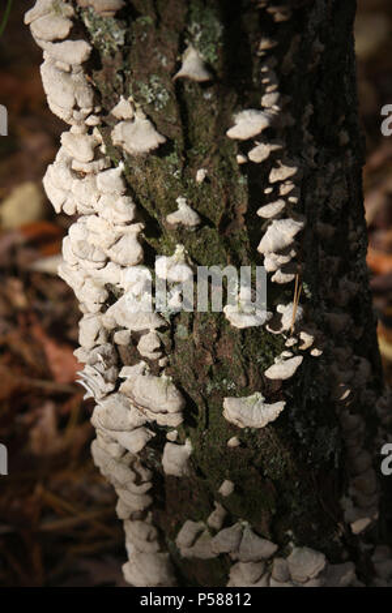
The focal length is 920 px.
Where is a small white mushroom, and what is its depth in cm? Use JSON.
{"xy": [150, 390], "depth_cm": 51.7}
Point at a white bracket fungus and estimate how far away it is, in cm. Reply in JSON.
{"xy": [251, 411], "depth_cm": 51.1}
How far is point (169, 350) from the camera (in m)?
0.51
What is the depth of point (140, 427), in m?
0.54
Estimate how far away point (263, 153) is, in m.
0.45
